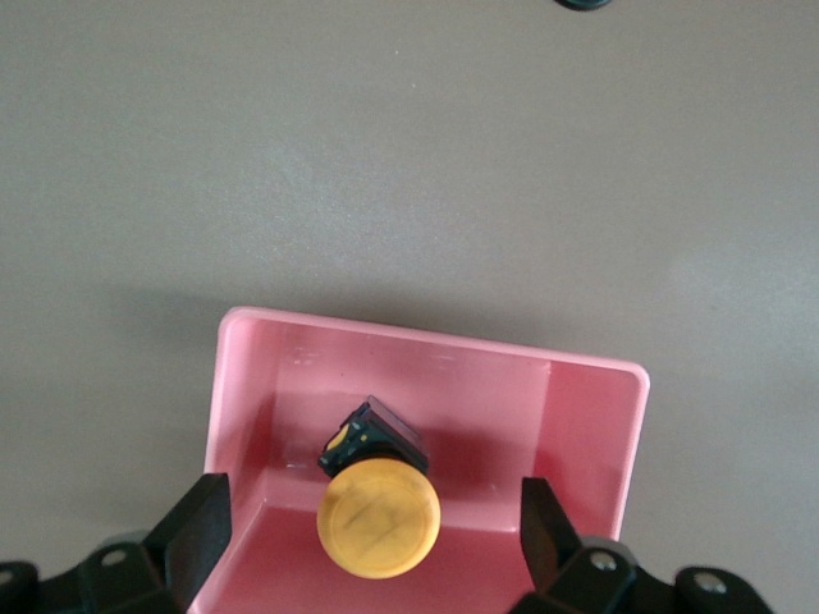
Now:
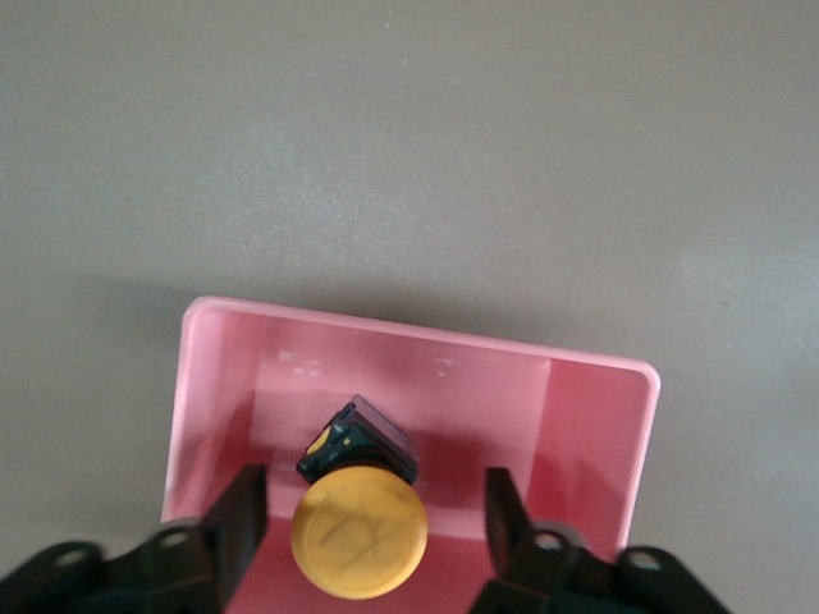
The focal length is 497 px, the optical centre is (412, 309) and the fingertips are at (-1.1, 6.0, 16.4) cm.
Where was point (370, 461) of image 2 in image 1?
[387, 454]
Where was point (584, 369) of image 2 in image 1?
[581, 370]
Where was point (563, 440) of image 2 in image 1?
[562, 436]
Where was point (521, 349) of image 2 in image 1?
[523, 352]
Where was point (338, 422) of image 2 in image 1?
[355, 420]
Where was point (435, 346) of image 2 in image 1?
[443, 349]
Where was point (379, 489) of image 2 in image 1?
[397, 479]
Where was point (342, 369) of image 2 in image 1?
[356, 371]
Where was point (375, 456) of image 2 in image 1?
[391, 450]
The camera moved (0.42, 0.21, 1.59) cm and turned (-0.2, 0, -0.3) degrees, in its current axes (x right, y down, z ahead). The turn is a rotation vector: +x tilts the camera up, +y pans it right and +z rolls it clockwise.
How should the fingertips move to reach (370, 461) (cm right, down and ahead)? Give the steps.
Match in image 1: (387, 454)
Lens distortion: small
Without the rotation = (387, 454) rotated by (0.2, 0, 0.3) degrees = (386, 452)
Shift in x = 386 - 370 = 16 px
Pixels from centre = 386 - 412 = -26 px
Depth = (focal length · move right - pixels from centre · move ahead) / shift = (497 · 0.42 - (-26) · 1.59) / 16 = (208.74 - (-41.34)) / 16 = 250.08 / 16 = 15.6 cm
Right of the camera = (x - centre x) · depth / focal length = (370 - 412) · 15.6 / 497 = -1.3 cm
Down from the camera = (y - centre y) · depth / focal length = (461 - 309) · 15.6 / 497 = 4.8 cm
Offset = (right, down, depth) - fingertips = (-1.3, 4.8, 15.6) - (-1.1, 6.0, 16.4) = (-0.2, -1.2, -0.8) cm
Would the fingertips close on that exact spot? maybe
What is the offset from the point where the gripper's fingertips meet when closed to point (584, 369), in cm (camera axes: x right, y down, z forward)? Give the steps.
Match in image 1: (581, 370)
Lens distortion: small
Without the rotation = (581, 370) rotated by (0.2, 0, 0.3) degrees = (581, 369)
Shift in x = 581 - 584 = -3 px, too small to triangulate
Estimated depth ≈ 19.5 cm
Right of the camera = (x - centre x) · depth / focal length = (584 - 412) · 19.5 / 497 = 6.7 cm
Down from the camera = (y - centre y) · depth / focal length = (369 - 309) · 19.5 / 497 = 2.4 cm
Offset = (right, down, depth) - fingertips = (6.7, 2.4, 19.5) - (-1.1, 6.0, 16.4) = (7.8, -3.6, 3.1) cm
Would the fingertips close on that exact spot? no
